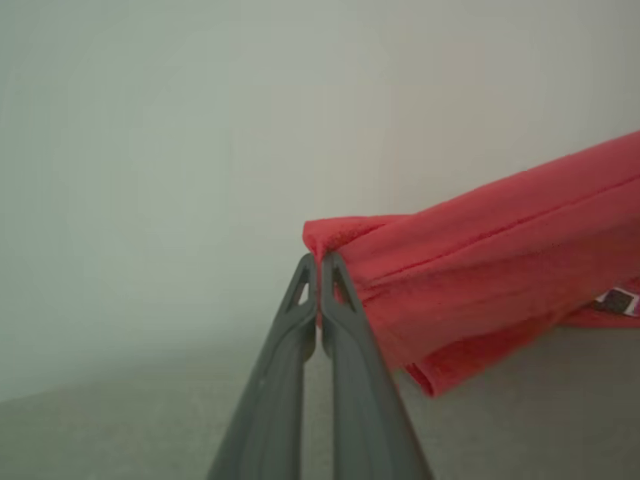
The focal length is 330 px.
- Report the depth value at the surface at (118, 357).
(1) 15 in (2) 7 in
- (1)
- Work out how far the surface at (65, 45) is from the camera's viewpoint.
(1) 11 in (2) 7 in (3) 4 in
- (1)
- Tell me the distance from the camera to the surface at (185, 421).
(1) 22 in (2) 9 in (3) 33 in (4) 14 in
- (2)
